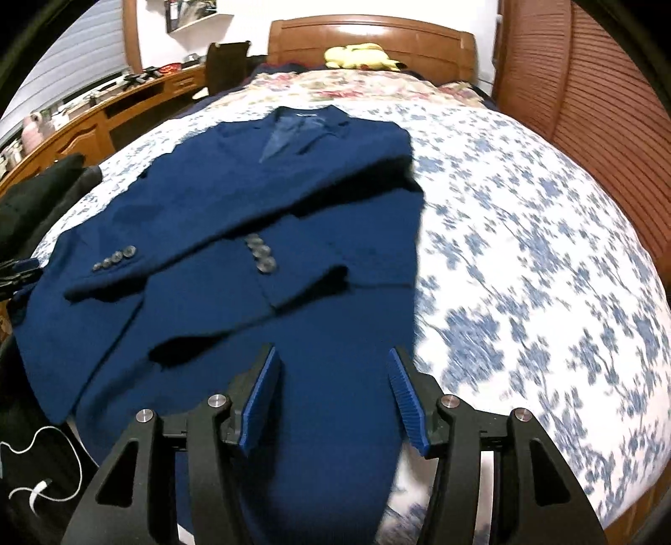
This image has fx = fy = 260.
Query: Nearer to camera: the spot at pixel (463,191), or the spot at pixel (555,276)?
Result: spot at pixel (555,276)
Query: Find which of the spot at pixel (297,160) and the spot at pixel (174,328) lies farther from the camera.
Result: spot at pixel (297,160)
Query: Compute the depth of the spot at pixel (533,210) in camera coordinates. (Unit: cm) Number only.
Result: 26.2
Query: Which is at less depth: the spot at pixel (303,275) or the spot at pixel (311,136)?
Result: spot at pixel (303,275)
Query: What is the direct line distance between the spot at pixel (297,160) and the spot at pixel (533,210) (cm)? Number only.
Result: 32.0
Query: How far is it from the spot at pixel (174,328) over to the spot at pixel (463,191) (cm)? Number only.
Result: 32.9
